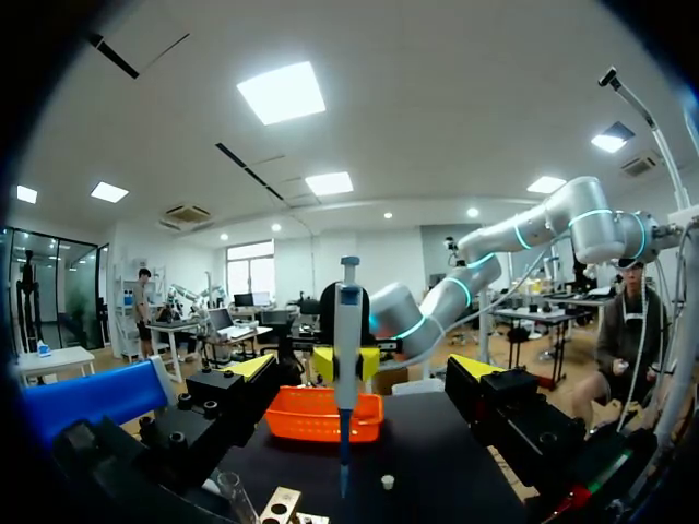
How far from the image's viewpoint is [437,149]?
2.379m

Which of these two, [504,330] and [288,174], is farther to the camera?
[504,330]

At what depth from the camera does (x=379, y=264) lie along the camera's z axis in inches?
208.30

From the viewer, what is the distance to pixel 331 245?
533.5 cm

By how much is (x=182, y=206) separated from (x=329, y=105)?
298.8cm

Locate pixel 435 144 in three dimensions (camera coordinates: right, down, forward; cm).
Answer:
(86.0, -149.1, 229.1)

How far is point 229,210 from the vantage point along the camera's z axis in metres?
3.545

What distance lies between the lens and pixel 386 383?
7.265 ft

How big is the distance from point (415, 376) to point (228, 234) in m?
4.674

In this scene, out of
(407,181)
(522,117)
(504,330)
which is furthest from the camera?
(504,330)

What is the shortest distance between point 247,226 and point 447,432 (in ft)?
15.941

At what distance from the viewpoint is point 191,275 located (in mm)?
4541

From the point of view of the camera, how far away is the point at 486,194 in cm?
369.0

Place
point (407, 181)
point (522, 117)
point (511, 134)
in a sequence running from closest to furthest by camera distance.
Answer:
point (522, 117)
point (511, 134)
point (407, 181)

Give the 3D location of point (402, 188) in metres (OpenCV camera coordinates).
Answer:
(0.672, -1.375, 3.536)

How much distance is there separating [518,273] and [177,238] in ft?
27.457

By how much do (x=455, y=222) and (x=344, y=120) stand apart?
4154 mm

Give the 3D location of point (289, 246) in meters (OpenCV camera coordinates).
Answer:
(-1.688, -0.648, 5.335)

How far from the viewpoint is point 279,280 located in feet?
17.275

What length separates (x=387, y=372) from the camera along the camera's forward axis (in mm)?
2223

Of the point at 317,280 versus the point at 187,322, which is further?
the point at 317,280

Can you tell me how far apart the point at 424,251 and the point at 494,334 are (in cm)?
248.0

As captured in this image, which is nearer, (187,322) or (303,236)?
(187,322)
